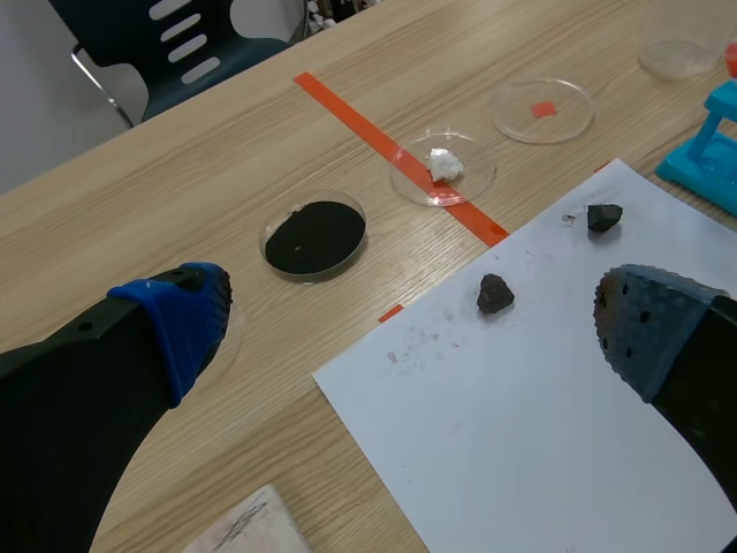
Find a white paper sheet. Give the pixel, then the depth in inches. If something is missing from the image, reply absent.
(553, 451), 10.2 inches
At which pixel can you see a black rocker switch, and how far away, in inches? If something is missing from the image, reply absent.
absent
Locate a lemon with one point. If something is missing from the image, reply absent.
absent
